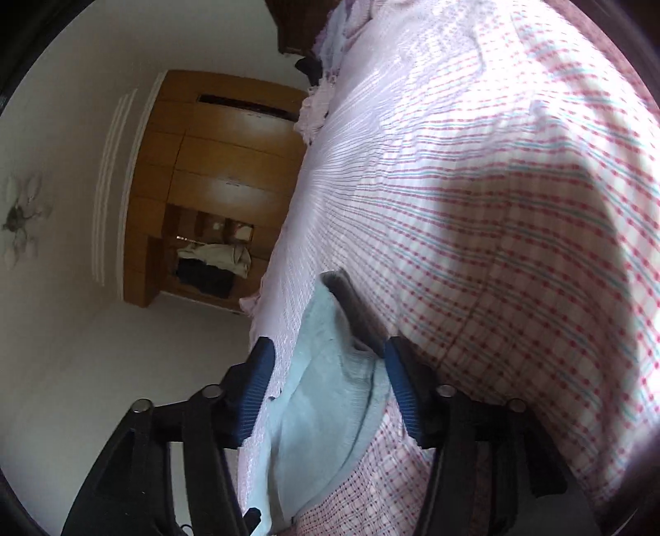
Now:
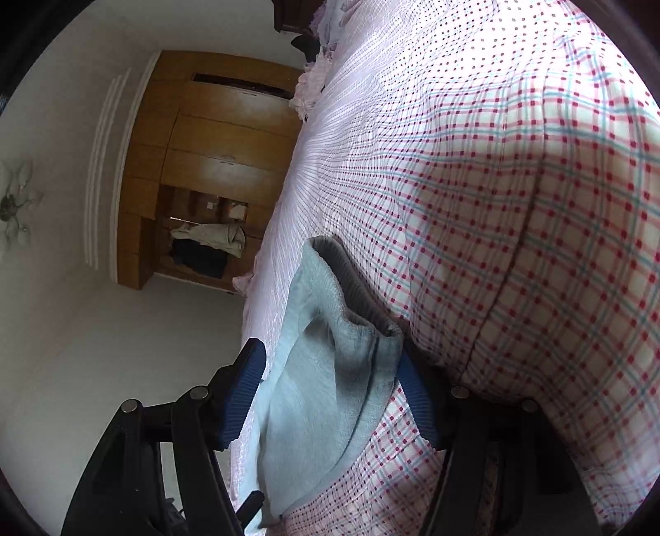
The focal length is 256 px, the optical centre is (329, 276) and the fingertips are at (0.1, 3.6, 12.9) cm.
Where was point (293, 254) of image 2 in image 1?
[302, 282]
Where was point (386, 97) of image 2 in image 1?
[386, 142]
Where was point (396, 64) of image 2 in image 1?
[395, 111]
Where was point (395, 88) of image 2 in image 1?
[395, 135]
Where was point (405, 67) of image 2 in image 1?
[403, 114]
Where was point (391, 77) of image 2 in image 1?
[391, 122]
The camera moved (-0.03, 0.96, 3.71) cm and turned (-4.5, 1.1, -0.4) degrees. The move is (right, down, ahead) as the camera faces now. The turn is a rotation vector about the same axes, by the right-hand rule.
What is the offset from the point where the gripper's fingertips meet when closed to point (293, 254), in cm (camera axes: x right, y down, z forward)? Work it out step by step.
Same point in image 1: (302, 282)
Lens distortion: small
With the camera's turn undone = (302, 282) rotated by (4.5, -1.1, 0.4) degrees = (297, 262)
Disparity in y = 262 - 254 = 8 px, too small to triangulate
Depth by eye ≈ 38.4 cm
Right of the camera = (x - centre x) * depth / focal length = (293 - 329) * 38.4 / 256 = -5.4 cm
Down from the camera = (y - centre y) * depth / focal length = (254 - 276) * 38.4 / 256 = -3.3 cm
From the fingertips = (right, down, depth) - fingertips = (-5.4, -3.3, 38.4) - (0.1, 3.6, 12.9) = (-5.5, -6.9, 25.5) cm
Is that point where the fingertips would close? no
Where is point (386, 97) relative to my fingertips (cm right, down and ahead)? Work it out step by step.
Same point in image 1: (386, 142)
Lens distortion: too large to triangulate
Depth by eye ≈ 17.4 cm
Right of the camera ≈ 4.8 cm
Down from the camera ≈ -15.2 cm
From the fingertips = (right, down, depth) - fingertips = (4.8, -15.2, 17.4) - (0.1, 3.6, 12.9) = (4.7, -18.8, 4.5) cm
Is that point where the fingertips would close? no
